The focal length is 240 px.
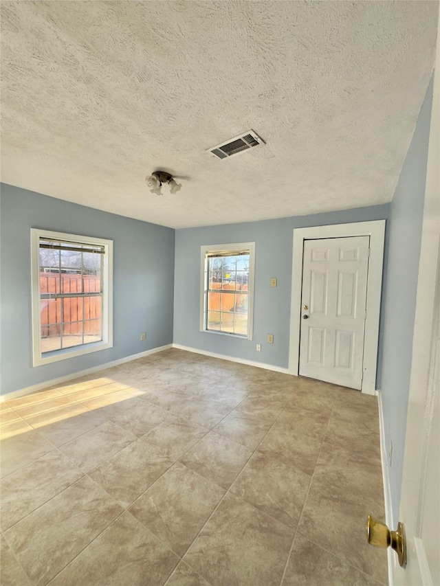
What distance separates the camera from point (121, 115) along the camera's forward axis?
139 centimetres

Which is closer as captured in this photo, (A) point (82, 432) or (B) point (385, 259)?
(A) point (82, 432)

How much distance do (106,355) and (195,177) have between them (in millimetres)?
2860

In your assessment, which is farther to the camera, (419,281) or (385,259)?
(385,259)

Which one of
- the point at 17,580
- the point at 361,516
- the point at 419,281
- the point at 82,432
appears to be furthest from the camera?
the point at 82,432

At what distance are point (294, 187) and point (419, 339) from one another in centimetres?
221

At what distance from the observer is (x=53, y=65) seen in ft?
3.54

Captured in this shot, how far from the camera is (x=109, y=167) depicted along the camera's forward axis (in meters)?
2.04

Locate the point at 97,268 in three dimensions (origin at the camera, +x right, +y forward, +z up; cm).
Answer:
(-182, 351, 36)

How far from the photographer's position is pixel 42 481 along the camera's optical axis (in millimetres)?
1579

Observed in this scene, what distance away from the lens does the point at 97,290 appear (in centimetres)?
352

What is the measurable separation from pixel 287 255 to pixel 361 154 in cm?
181

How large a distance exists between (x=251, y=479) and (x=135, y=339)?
2.95 meters

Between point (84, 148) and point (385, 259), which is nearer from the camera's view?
point (84, 148)

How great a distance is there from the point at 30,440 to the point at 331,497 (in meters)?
2.36

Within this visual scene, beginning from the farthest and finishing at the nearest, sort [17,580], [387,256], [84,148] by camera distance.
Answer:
[387,256], [84,148], [17,580]

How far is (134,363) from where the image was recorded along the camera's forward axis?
382cm

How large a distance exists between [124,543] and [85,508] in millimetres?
354

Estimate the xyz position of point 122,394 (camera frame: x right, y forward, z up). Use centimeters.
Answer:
(-115, 278, -120)

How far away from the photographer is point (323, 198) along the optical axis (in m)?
2.66

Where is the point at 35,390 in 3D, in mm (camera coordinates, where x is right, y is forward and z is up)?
(-2204, 2811, -1166)

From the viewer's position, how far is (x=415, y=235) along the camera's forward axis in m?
1.18

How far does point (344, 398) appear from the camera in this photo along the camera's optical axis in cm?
278
